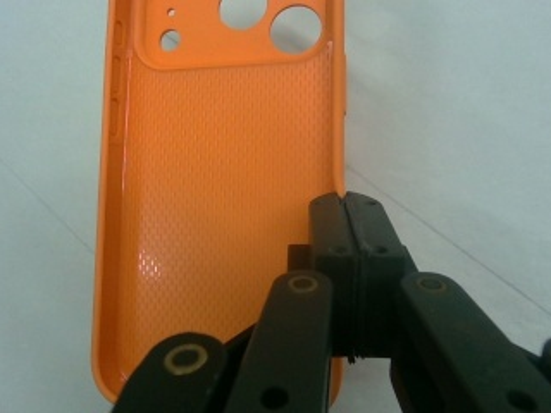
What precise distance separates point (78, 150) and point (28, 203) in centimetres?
3.2

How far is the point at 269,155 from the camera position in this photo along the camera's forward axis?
4.94 inches

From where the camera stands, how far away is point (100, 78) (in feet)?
0.596

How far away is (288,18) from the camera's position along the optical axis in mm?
169

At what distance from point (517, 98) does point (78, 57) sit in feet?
0.649

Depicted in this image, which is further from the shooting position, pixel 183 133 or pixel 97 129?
pixel 97 129

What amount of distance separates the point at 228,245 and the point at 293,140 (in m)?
0.041

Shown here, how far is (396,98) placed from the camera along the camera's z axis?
0.151 metres

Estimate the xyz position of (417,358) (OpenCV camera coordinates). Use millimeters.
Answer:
(25, 27, 63)

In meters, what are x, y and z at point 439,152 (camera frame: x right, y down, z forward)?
(0.065, -0.021, 0.143)

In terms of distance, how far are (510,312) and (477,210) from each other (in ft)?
0.125

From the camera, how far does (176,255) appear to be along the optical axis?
0.128 meters

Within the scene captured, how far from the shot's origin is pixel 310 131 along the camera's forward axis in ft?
0.402

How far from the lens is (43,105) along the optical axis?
0.605ft

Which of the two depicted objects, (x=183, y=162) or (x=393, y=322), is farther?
(x=183, y=162)

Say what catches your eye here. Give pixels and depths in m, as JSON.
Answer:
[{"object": "orange phone case", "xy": [219, 172], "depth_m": 0.129}]

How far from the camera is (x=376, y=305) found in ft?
0.249

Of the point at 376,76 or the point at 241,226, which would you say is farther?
the point at 376,76
